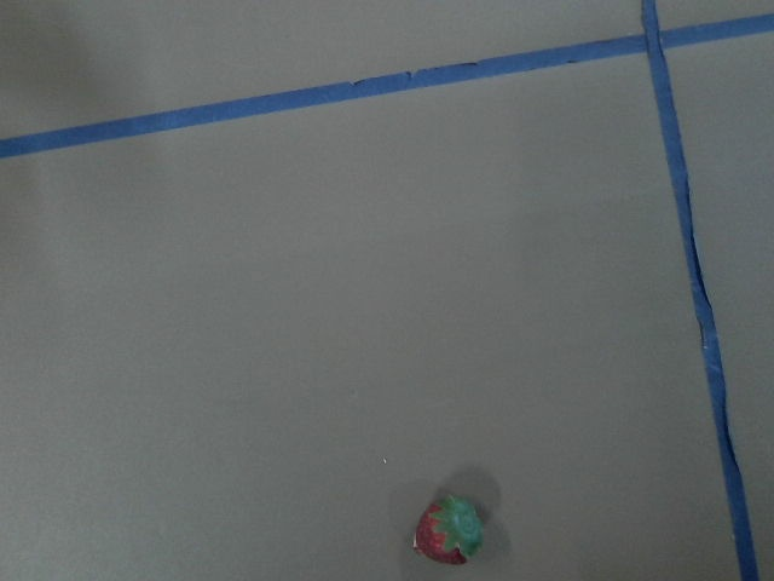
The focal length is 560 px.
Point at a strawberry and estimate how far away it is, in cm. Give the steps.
Location: (448, 538)
Edge pixels: (420, 520), (481, 540)
Span in the image = √((481 - 420)² + (540 - 520)²) = 64 px
Actual span ≈ 3.1 cm
Depth = focal length · actual span / span in the image = 560 · 3.1 / 64 = 27.1 cm
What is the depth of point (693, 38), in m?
0.303
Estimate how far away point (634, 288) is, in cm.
30.0
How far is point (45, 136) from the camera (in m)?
0.291
